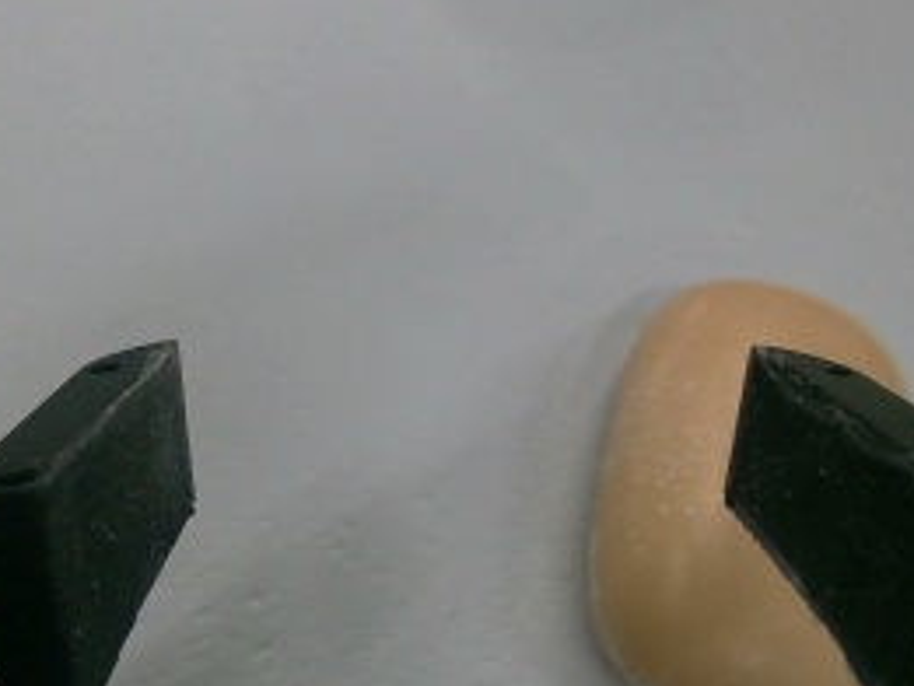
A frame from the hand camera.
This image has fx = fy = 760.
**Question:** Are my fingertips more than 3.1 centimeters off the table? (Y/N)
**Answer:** Y

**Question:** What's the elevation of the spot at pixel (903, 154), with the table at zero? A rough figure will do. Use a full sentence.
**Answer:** The spot at pixel (903, 154) is 0 centimeters above the table.

